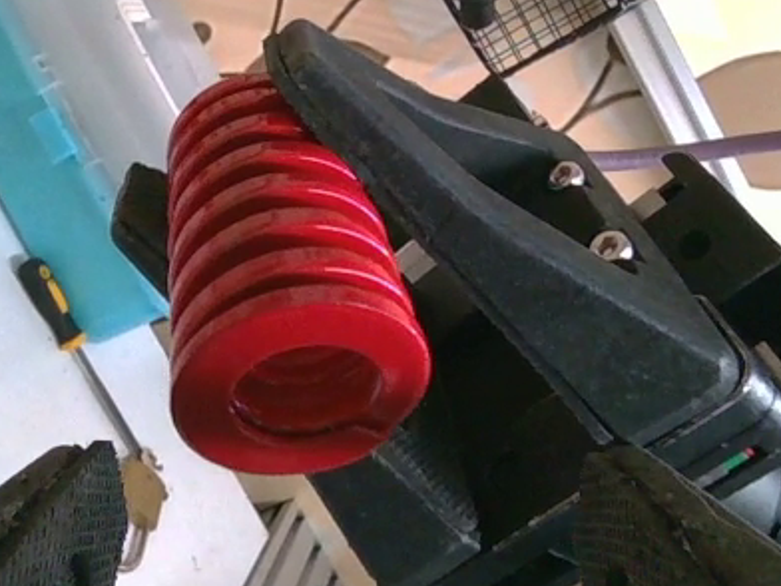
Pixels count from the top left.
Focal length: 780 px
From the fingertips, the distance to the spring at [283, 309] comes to 2.9 cm.
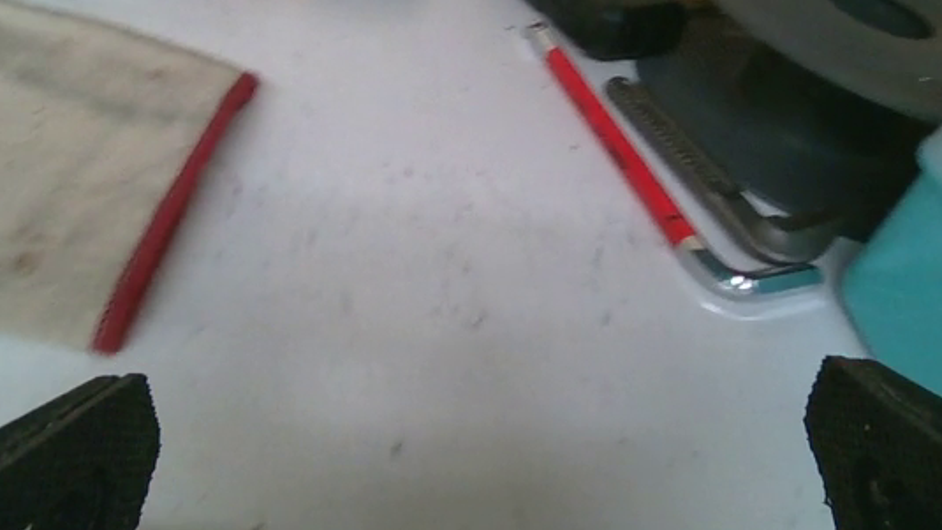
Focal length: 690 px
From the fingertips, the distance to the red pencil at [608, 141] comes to 22.5 cm.
